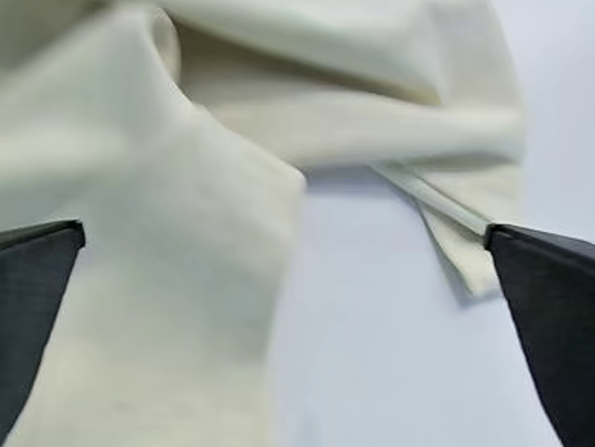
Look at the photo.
What's the distance from my viewpoint to pixel (x=75, y=116)?
Answer: approximately 13.1 centimetres
So how far away from us is pixel (x=510, y=203) in this picture?
Answer: approximately 21.2 centimetres
What's the camera depth reading for pixel (x=43, y=86)?
Answer: approximately 13.1 centimetres
How far from the camera would you say pixel (x=160, y=40) is?
Answer: approximately 13.9 centimetres
Which would the camera see as farther away: pixel (x=266, y=308) or pixel (x=473, y=17)?
Answer: pixel (x=473, y=17)
Distance of pixel (x=278, y=17) from the lens?
Answer: approximately 16.5 centimetres
